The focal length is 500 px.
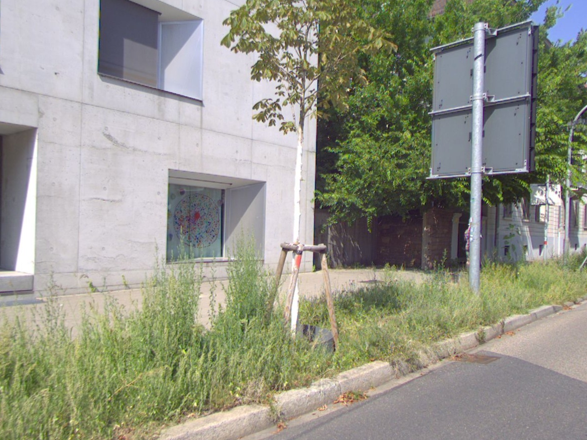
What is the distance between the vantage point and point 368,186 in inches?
702

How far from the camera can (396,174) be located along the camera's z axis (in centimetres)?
1571

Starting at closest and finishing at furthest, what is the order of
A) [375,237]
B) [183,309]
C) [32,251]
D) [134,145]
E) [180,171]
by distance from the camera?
[183,309] < [32,251] < [134,145] < [180,171] < [375,237]

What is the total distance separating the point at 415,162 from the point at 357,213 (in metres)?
2.45

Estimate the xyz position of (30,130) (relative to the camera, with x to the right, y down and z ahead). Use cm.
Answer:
(-499, -164, 918)

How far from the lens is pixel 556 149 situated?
1709cm

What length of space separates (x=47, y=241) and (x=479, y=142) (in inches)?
360

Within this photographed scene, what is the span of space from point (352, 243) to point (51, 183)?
11.3m

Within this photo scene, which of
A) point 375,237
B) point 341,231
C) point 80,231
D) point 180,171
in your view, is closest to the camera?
point 80,231

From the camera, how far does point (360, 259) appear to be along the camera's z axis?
18627 mm

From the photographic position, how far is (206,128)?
12138 mm

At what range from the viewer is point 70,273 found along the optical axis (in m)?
9.51

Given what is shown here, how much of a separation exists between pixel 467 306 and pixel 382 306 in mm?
1269

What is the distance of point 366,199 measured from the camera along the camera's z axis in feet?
54.9

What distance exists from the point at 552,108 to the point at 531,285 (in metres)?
6.42

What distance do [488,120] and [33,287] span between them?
10.2 metres

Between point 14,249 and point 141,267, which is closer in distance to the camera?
point 14,249

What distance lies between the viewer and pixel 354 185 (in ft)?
55.1

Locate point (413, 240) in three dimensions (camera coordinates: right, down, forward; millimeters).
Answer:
(4400, 732, 18724)

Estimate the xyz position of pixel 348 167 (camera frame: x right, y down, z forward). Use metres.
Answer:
(1.86, -1.72, 17.19)

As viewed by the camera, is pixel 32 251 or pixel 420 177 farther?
pixel 420 177

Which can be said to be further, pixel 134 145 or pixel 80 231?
pixel 134 145

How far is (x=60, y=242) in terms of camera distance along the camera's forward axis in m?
9.37
